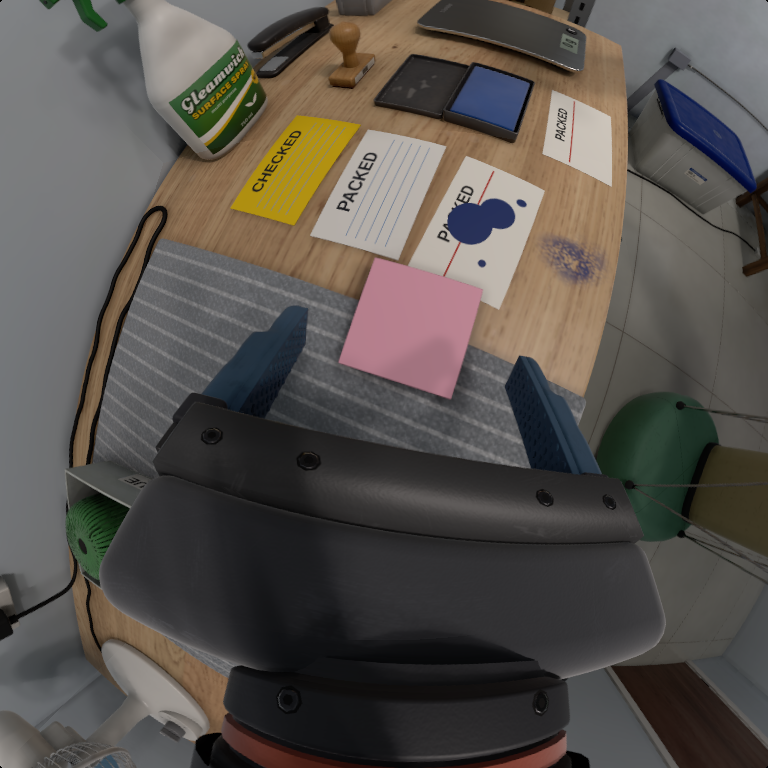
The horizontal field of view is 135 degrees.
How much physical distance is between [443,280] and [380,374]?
75mm

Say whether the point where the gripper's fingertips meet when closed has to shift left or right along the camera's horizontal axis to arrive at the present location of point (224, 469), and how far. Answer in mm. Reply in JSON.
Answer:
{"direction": "left", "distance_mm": 43}

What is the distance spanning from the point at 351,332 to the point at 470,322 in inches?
3.05

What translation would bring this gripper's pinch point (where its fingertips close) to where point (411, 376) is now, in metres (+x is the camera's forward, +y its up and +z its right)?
(0.054, -0.012, 0.004)

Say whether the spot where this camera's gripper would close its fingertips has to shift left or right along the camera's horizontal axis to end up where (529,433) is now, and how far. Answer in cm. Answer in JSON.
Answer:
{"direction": "right", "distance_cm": 4.6}

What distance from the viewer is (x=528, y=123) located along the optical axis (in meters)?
0.230

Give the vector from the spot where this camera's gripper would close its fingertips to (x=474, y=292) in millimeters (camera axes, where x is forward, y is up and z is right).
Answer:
(52, 43, 46)

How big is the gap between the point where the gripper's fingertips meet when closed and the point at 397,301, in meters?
0.068

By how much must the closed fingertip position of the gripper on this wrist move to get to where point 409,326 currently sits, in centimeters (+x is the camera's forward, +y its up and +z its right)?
(5.5, 2.0, 0.3)

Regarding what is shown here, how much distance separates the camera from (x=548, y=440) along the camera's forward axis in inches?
4.18

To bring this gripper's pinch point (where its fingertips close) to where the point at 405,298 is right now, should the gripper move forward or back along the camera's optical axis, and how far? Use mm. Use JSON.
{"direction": "forward", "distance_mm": 56}

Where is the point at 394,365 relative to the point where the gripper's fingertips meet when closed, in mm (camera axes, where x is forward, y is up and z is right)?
(55, -5, -7)

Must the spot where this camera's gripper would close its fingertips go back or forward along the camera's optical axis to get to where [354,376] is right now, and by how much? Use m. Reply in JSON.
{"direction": "forward", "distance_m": 0.068}

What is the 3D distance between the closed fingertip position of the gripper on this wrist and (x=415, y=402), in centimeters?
7.0

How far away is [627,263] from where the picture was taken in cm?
96.8

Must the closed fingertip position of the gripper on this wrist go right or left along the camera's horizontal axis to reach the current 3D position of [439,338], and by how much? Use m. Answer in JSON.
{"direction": "right", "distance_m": 0.022}

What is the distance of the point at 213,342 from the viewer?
230 mm

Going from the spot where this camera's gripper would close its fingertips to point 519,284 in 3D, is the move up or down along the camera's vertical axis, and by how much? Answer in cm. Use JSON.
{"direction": "up", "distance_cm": 6.0}

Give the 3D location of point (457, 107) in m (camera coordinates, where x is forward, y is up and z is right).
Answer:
(0.223, 0.259, 0.069)

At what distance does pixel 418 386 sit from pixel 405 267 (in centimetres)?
8.0
